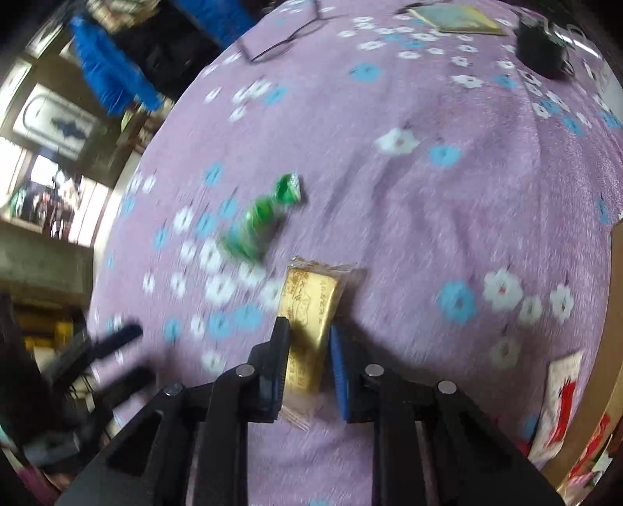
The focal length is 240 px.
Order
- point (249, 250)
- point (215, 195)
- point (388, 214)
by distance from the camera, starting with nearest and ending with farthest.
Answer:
point (388, 214), point (249, 250), point (215, 195)

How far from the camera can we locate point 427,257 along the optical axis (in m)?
0.117

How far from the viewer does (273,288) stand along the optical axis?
147 millimetres

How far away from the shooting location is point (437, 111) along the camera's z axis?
0.126 metres

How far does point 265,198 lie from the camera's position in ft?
0.525

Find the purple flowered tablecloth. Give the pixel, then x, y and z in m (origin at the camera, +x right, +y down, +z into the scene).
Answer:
(428,218), at (0.067, -0.024, 0.120)

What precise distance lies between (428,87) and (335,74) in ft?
0.274

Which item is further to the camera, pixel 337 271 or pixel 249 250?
pixel 249 250

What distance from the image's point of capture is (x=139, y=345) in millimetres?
187

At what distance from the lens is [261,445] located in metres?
0.128

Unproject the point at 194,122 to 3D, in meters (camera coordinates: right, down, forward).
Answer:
(-0.133, -0.161, 0.220)

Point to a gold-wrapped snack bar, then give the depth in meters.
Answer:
(308, 296), 0.121 meters

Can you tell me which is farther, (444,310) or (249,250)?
(249,250)

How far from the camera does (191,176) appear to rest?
0.201 meters

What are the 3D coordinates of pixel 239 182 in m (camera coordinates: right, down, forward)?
(-0.055, -0.062, 0.175)

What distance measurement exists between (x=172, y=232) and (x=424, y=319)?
0.212 m

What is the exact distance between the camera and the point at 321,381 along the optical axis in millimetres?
124

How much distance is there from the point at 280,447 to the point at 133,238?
0.829 feet

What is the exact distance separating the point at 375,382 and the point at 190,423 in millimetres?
68
